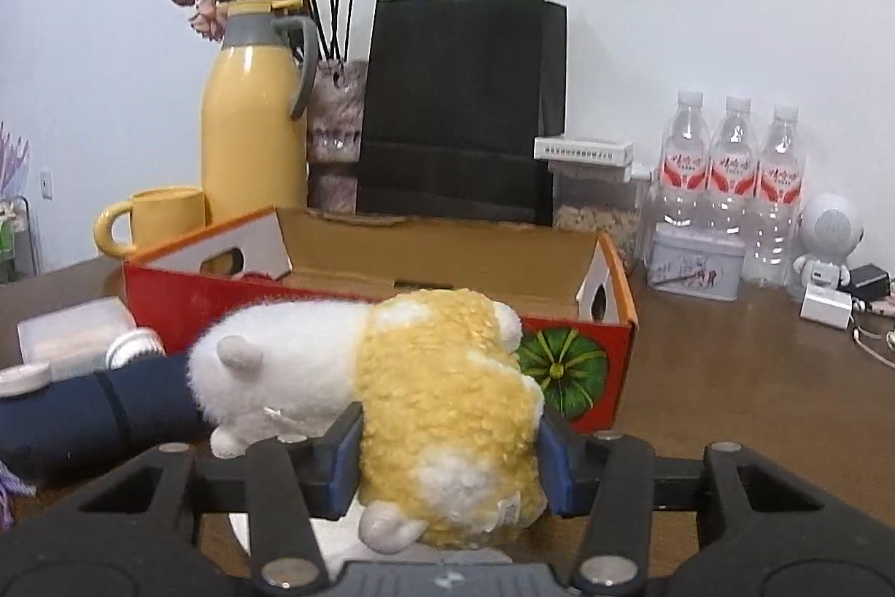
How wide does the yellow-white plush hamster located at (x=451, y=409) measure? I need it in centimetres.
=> Best guess: 4.2 centimetres.
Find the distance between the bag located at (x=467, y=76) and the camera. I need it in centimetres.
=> Close to 62.9 centimetres.
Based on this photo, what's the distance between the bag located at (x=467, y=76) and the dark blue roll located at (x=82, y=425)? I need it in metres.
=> approx 0.559 metres
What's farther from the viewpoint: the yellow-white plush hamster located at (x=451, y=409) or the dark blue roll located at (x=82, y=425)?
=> That's the dark blue roll.
